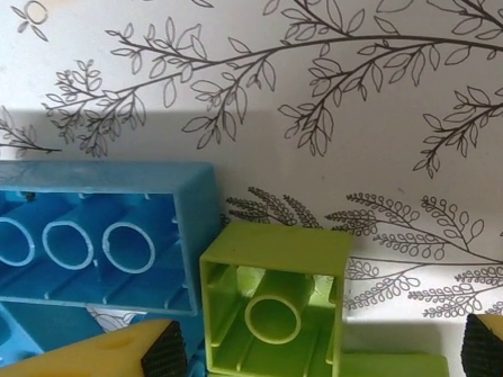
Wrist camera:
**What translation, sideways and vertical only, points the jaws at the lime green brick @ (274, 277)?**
0.5 inches left / 0.2 inches up

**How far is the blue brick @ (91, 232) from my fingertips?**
2.3 inches

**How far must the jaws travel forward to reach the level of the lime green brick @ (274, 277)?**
0.5 inches

